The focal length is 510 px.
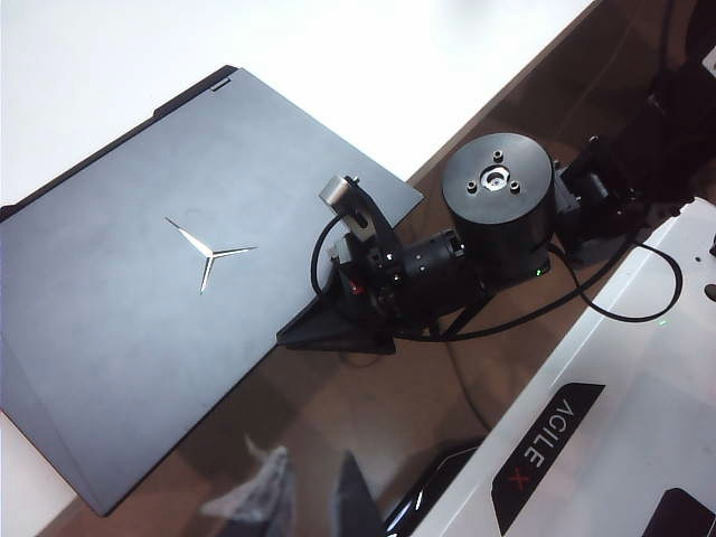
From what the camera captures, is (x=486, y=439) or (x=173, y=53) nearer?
(x=486, y=439)

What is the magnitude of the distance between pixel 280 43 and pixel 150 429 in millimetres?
457

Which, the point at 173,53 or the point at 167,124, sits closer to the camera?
the point at 167,124

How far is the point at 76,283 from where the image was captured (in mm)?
401

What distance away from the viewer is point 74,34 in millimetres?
582

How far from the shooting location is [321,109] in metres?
0.56

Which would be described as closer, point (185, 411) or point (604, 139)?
point (604, 139)

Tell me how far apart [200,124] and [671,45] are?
6.606 ft

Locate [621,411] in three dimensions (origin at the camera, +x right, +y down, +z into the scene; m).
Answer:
(0.204, 0.114, 0.411)

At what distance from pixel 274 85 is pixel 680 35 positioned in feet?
6.51

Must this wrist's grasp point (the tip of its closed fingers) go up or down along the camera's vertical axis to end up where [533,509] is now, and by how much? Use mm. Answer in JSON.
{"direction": "down", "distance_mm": 135}

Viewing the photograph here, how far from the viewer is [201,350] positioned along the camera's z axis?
38.7cm

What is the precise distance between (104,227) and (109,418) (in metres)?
0.16

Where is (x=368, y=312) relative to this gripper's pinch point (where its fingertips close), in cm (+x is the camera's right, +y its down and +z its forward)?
(1.0, -0.9, 24.4)

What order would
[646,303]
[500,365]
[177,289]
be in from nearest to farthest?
[177,289] → [646,303] → [500,365]

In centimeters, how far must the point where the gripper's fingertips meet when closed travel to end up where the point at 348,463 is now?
105.1

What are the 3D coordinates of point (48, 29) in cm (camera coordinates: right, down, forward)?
(-36.6, -27.6, 58.3)

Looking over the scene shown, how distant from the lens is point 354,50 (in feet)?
2.00

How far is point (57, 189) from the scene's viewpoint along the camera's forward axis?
1.446ft

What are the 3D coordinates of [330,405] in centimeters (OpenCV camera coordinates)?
(-8.3, 30.3, 113.4)

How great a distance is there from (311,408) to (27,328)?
2.635 ft

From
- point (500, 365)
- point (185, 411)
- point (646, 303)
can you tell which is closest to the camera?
point (185, 411)

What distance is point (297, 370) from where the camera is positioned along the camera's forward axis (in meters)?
1.17

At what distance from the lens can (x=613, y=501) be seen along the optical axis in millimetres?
375

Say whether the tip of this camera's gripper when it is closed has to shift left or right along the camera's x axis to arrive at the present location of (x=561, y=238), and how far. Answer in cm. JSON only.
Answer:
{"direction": "right", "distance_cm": 13.1}

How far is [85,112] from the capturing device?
0.52 m

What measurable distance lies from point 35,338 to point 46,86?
0.31 meters
